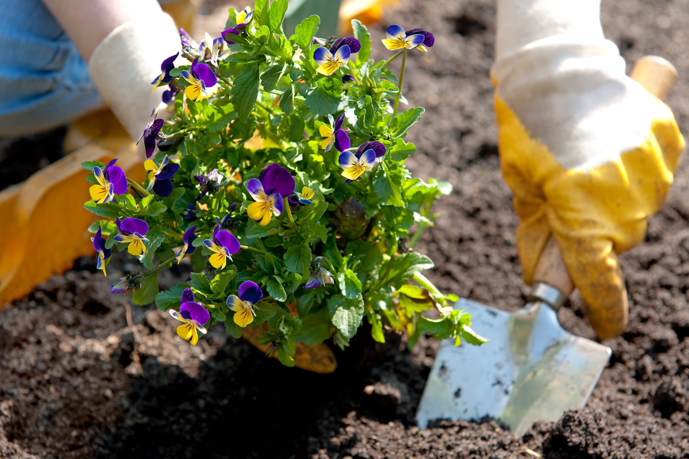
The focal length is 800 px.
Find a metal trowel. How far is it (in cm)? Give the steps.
Position in the image: (526, 342)
Edges: (477, 419), (675, 72)
Size in the image = sqrt((675 - 477)^2 + (419 - 72)^2) = 400 px
Physical size ≈ 28.8 cm
Depth = focal length * physical size / size in the image = 800 * 28.8 / 400 = 57.6 cm
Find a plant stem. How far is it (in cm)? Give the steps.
Position in the image: (399, 85)
Edges: (391, 122), (406, 48)
Size in the image = sqrt((406 - 391)^2 + (122 - 48)^2) = 76 px
Physical size ≈ 4.1 cm
Depth = focal length * physical size / size in the image = 800 * 4.1 / 76 = 43.2 cm
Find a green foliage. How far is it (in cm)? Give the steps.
Position in the image: (303, 234)
Edges: (190, 49), (410, 344)
Size in the image = sqrt((410 - 190)^2 + (344 - 49)^2) = 368 px
Physical size ≈ 20.5 cm
Depth = focal length * physical size / size in the image = 800 * 20.5 / 368 = 44.6 cm
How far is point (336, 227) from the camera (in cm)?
46.5
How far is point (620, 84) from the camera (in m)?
0.573
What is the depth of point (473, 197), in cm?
74.7
